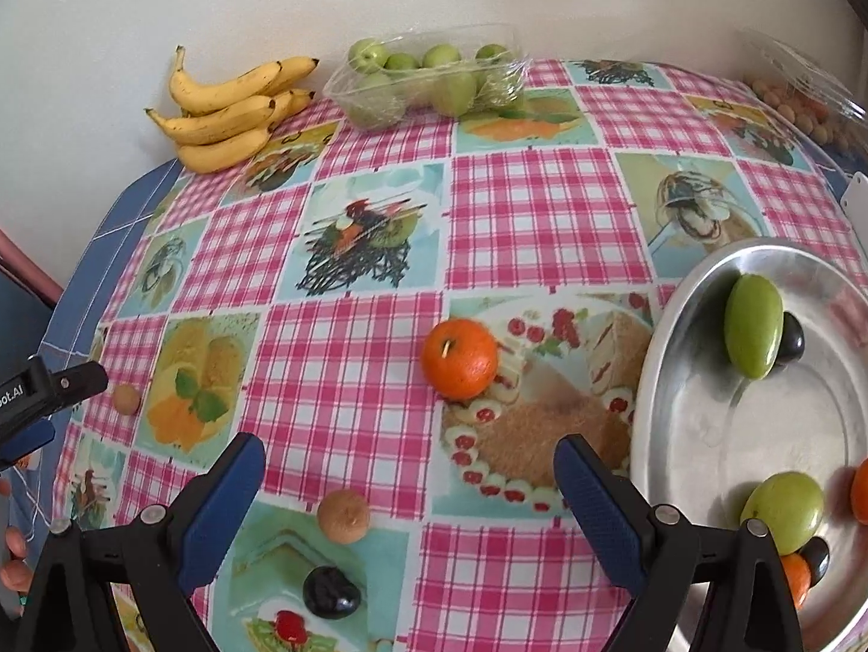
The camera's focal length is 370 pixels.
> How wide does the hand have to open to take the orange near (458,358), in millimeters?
36mm.
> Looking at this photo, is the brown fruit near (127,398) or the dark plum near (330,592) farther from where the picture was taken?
The brown fruit.
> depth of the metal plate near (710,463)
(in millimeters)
122mm.
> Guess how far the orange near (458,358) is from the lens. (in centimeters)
15.7cm.
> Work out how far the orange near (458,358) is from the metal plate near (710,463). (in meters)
0.135m.
